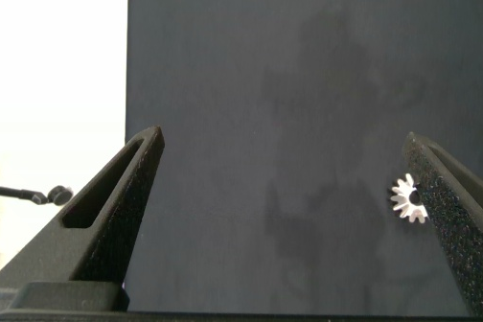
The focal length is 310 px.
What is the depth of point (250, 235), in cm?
38.4
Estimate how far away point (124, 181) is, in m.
0.090
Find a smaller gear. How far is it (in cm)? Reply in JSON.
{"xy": [409, 206], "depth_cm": 32.2}
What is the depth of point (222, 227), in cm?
39.3
